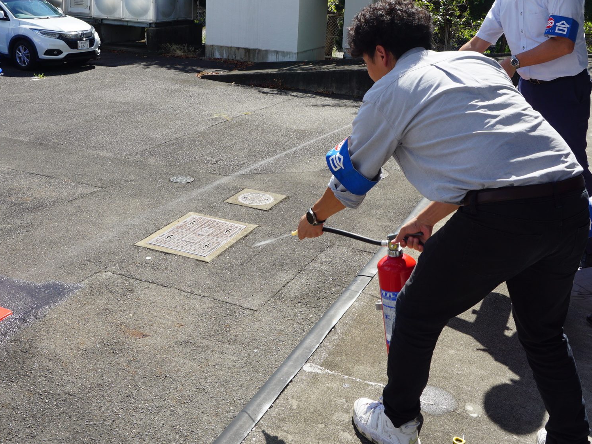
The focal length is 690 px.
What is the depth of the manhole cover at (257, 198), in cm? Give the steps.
Edge pixels: (237, 199), (273, 199)
Physical size ≈ 35.1 cm
Apparent size = 273 − 237 = 36 px
Distance from the camera = focal length × physical size ÷ apparent size = 690 × 35.1 ÷ 36 = 672.8 cm
